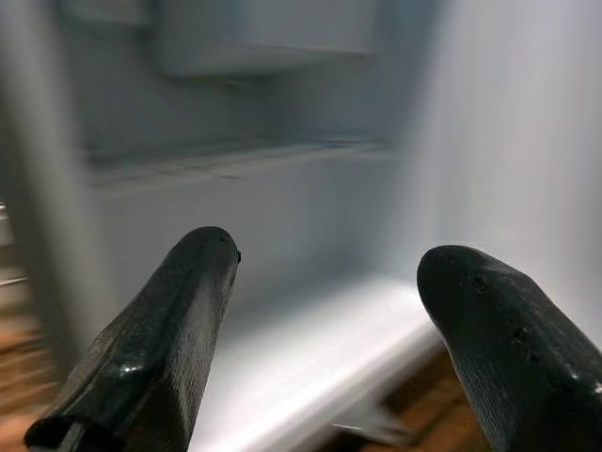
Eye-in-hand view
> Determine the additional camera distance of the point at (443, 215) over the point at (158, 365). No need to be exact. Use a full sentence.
In this image, the point at (443, 215) is behind the point at (158, 365) by roughly 15 inches.
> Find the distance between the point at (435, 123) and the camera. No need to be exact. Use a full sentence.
Relative to the camera, the point at (435, 123) sits at a depth of 16 inches.
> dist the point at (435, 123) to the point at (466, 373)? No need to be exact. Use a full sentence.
From the point at (435, 123) to the point at (466, 373) it is 15 inches.
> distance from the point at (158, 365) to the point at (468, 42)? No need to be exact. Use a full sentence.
The point at (158, 365) and the point at (468, 42) sit about 16 inches from each other.
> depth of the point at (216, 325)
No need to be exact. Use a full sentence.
The depth at the point at (216, 325) is 3 inches.
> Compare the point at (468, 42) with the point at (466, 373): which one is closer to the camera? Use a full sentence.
Of the two, the point at (468, 42) and the point at (466, 373), the one nearest the camera is the point at (466, 373).
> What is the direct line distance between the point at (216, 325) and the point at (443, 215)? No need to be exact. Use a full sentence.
The distance of the point at (216, 325) from the point at (443, 215) is about 16 inches.
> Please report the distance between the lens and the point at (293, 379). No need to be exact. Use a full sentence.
Measured from the camera, the point at (293, 379) is 14 inches away.
